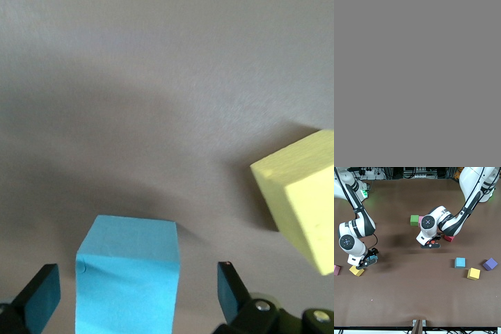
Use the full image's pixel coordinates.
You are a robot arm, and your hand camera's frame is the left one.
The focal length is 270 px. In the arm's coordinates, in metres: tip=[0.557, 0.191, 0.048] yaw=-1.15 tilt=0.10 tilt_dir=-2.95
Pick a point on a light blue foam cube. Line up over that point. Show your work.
Light blue foam cube: pixel (128, 275)
Spot straight below the gripper: (139, 266)
Offset right in the picture: about -0.006 m
Offset up in the picture: about -0.001 m
Picture right, in the arm's axes = (cos(yaw), sin(yaw)) = (cos(-1.15), sin(-1.15)) = (0.408, -0.913)
Picture up, in the arm's axes = (-sin(yaw), cos(yaw)) = (0.913, 0.408)
Move = offset right * picture right + offset up * picture up = -0.006 * (0.408, -0.913) + (-0.001) * (0.913, 0.408) = (-0.003, 0.005) m
New position = tip + move = (0.557, 0.191) + (-0.003, 0.005) = (0.554, 0.196) m
Distance to move = sqrt((-0.003)^2 + 0.005^2) = 0.006 m
Already lined up (within 0.02 m)? 0.006 < 0.02, so yes
